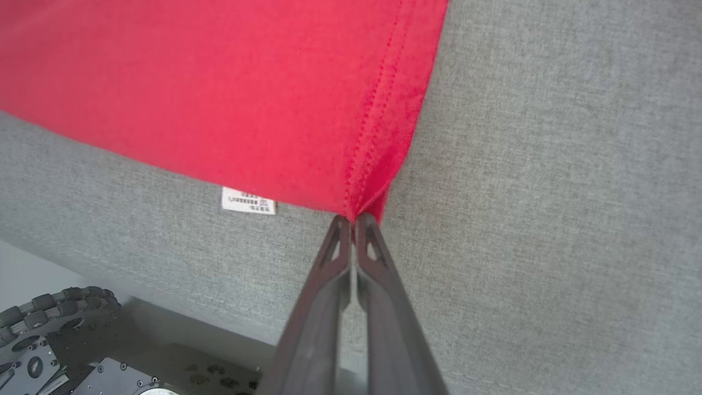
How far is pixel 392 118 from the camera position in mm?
108

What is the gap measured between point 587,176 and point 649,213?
0.081 feet

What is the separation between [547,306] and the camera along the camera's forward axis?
0.344 ft

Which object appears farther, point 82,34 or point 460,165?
point 82,34

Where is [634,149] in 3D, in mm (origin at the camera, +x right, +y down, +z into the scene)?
(98, -16, 96)

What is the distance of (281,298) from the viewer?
129 mm

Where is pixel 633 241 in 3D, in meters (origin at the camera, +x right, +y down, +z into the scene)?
(0.098, 0.015, 0.097)

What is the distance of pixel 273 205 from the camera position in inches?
4.88

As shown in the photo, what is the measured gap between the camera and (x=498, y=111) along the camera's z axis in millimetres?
103

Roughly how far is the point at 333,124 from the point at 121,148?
9.8 cm

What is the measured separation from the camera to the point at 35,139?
5.76 inches

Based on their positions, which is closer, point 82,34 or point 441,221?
point 441,221

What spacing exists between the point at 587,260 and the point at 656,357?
4.6 cm

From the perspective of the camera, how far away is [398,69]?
4.23 inches

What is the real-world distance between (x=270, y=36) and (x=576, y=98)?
0.116 metres

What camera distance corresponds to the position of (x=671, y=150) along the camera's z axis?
94mm

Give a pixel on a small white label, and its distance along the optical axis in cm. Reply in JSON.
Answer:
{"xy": [247, 201], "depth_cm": 12.6}
